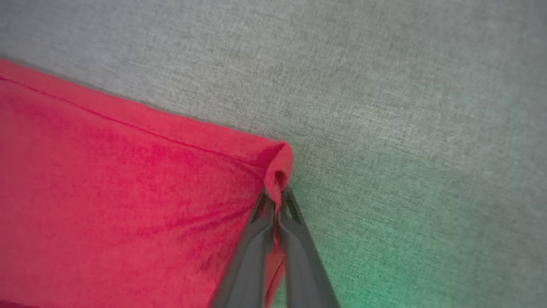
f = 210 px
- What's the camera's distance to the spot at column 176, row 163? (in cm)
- 9.6 centimeters.
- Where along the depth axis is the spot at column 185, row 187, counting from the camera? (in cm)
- 9.5 centimeters.
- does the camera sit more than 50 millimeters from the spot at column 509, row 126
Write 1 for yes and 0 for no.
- 1
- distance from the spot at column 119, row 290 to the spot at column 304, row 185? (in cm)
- 10.0 centimeters.
